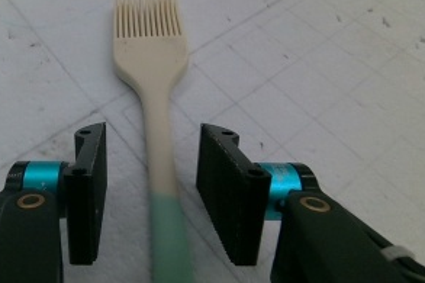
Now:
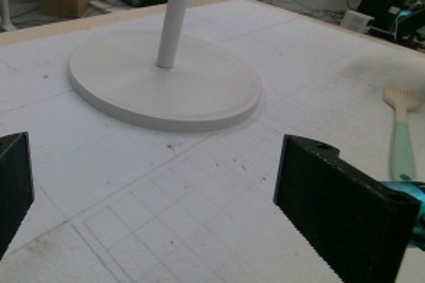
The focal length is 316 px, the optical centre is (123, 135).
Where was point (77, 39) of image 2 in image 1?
out of view
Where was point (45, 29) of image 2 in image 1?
out of view
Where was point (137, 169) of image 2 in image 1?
[205, 28]
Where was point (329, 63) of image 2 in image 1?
out of view
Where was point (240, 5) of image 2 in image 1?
out of view
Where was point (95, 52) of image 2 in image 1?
out of view
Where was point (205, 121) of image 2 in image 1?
out of view
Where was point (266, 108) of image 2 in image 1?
out of view
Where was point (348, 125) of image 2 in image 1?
out of view
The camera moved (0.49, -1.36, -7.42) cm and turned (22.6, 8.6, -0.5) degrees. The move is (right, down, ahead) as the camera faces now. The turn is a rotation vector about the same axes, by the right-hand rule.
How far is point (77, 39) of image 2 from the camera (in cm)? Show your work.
Same point in image 1: out of view, so can't triangulate
Depth ≈ 41.5 cm
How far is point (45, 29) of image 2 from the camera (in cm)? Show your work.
Same point in image 1: out of view, so can't triangulate
Depth ≈ 43.3 cm
